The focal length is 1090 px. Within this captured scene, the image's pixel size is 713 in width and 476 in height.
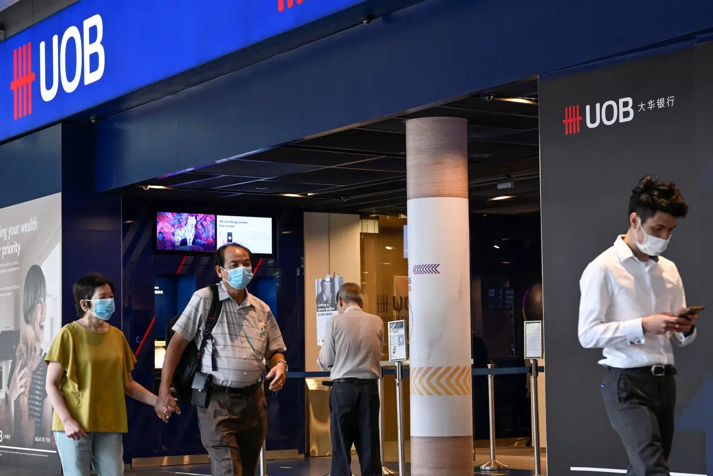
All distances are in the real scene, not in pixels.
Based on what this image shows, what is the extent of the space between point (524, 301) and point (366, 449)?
5.16m

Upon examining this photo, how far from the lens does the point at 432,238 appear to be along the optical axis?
7.83 m

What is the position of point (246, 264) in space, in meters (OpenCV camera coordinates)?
(-0.63, 0.15, 6.21)

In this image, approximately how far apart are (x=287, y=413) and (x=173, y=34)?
16.6 feet

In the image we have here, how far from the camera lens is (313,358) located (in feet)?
42.1

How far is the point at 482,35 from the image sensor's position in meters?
6.88

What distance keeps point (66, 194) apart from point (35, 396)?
7.08 ft

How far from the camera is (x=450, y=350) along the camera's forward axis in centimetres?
777

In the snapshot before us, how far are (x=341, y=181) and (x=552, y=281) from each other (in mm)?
5047

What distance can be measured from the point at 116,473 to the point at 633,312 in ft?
9.28

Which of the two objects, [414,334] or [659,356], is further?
[414,334]

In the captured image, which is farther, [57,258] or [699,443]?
[57,258]

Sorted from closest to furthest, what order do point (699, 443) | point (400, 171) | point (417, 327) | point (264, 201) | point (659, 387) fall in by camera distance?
1. point (659, 387)
2. point (699, 443)
3. point (417, 327)
4. point (400, 171)
5. point (264, 201)

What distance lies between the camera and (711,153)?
5625mm

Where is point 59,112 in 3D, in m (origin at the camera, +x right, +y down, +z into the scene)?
(-3.00, -1.27, 11.05)

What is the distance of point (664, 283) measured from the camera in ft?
16.2

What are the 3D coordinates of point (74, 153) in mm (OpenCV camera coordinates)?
(-2909, -867, 11250)

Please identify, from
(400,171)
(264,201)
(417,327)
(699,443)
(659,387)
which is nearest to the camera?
(659,387)

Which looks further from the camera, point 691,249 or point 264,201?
point 264,201

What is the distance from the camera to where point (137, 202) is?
12062mm

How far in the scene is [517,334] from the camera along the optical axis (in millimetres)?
13383

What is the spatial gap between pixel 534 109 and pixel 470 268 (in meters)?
5.68

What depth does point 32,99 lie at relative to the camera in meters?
11.6
